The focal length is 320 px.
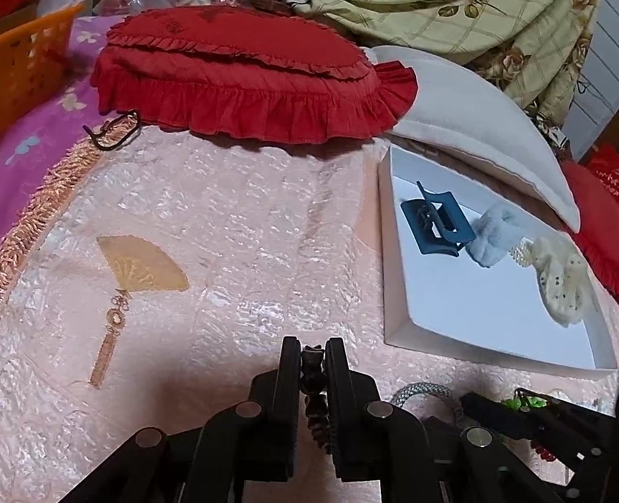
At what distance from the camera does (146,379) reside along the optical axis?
14.6 cm

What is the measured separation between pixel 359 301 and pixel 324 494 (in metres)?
0.127

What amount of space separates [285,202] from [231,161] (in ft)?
0.210

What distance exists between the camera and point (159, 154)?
9.90 inches

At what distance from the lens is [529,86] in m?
0.744

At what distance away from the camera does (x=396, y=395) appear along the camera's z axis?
18.4 centimetres

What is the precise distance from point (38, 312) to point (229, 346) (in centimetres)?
12.4

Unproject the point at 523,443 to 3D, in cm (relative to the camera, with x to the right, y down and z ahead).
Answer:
(17.2, 15.0, 18.1)

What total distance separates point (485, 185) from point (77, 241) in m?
0.495

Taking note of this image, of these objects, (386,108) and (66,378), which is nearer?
(66,378)

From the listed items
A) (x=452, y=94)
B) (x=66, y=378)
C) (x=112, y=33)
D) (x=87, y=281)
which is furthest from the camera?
(x=452, y=94)

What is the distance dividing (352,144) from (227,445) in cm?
31.3

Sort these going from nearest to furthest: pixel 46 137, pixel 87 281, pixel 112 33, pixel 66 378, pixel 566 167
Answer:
pixel 66 378 < pixel 87 281 < pixel 46 137 < pixel 112 33 < pixel 566 167

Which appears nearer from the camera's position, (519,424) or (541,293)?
(519,424)

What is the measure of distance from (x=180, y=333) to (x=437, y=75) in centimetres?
45.9

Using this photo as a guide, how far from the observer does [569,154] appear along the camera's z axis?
836 millimetres

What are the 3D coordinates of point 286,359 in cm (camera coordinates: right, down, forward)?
(-0.8, 3.5, 10.2)

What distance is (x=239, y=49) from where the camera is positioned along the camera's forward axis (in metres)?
0.255

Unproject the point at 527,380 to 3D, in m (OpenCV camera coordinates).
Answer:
(0.196, 0.111, 0.223)

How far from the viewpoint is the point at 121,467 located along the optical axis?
5.1 cm

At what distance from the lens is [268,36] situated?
0.289 m

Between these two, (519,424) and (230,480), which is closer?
(230,480)

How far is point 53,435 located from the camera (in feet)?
0.347
